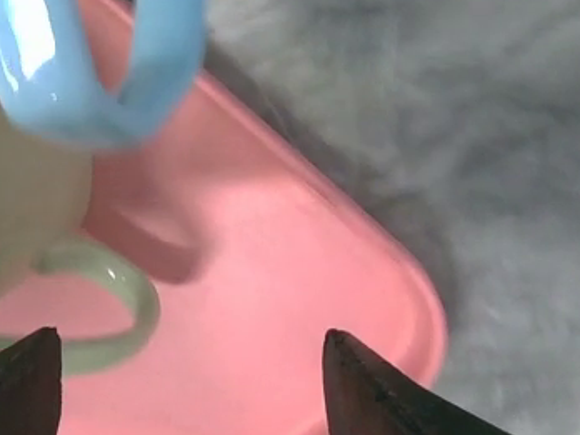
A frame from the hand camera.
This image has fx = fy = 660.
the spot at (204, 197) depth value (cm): 19
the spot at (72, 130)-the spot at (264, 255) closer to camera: spot at (72, 130)
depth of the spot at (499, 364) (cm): 20
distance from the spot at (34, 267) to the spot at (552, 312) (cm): 15
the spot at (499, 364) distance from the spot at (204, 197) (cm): 10
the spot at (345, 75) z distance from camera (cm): 18
